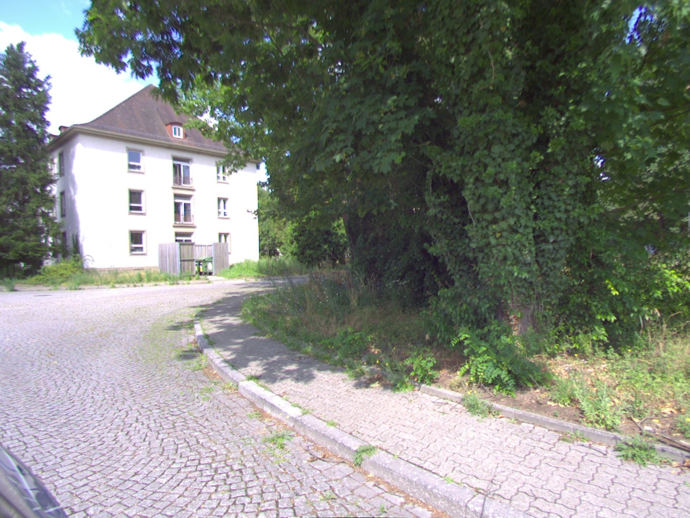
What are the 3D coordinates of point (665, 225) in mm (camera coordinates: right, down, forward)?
(4893, -488, 6404)

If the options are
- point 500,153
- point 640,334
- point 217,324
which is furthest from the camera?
point 217,324

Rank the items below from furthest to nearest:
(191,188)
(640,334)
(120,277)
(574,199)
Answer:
(191,188) > (120,277) > (640,334) > (574,199)

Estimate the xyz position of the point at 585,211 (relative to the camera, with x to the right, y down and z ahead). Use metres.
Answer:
(2.68, -0.51, 4.69)

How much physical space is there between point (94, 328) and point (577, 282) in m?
10.2

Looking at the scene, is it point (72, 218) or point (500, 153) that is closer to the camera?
point (500, 153)

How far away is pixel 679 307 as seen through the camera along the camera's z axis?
607 cm

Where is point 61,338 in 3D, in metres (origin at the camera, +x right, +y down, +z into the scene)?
(-5.84, 1.58, 9.08)

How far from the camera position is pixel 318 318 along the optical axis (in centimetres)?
803

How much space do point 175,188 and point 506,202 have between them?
1605 inches

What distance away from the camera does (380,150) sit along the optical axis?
4332mm

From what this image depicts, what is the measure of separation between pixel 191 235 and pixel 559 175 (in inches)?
1622

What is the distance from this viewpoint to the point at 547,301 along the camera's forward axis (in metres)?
4.96

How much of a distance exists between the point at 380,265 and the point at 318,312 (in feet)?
7.97

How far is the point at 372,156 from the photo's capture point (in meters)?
4.70

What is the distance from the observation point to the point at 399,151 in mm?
4227

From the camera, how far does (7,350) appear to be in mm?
7795

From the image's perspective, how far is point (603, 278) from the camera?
5206mm

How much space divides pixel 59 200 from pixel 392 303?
108 ft

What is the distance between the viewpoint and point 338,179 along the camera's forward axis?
10.1m

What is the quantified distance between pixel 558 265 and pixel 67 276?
113 feet

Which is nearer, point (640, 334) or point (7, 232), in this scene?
point (640, 334)

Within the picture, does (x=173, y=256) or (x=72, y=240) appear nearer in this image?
(x=173, y=256)
